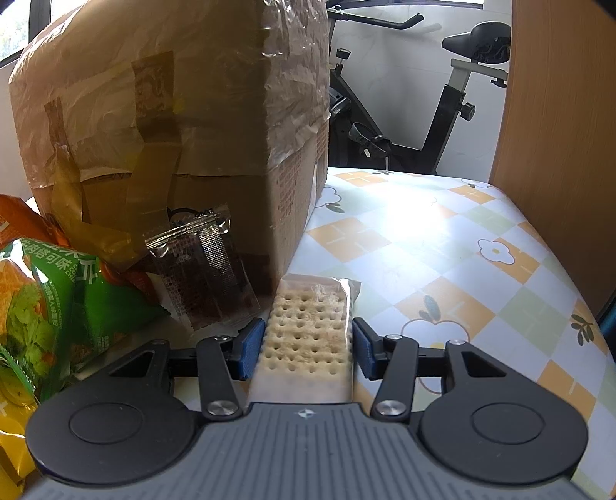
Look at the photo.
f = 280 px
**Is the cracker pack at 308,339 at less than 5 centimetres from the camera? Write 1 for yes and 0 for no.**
0

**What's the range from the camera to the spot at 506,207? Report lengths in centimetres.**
32.1 centimetres.

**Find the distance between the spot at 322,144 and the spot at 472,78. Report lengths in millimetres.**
833 millimetres.

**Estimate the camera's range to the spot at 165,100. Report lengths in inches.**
4.9 inches.

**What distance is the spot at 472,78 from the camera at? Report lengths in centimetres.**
70.0 centimetres.

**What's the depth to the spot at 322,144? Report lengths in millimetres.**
276 millimetres.

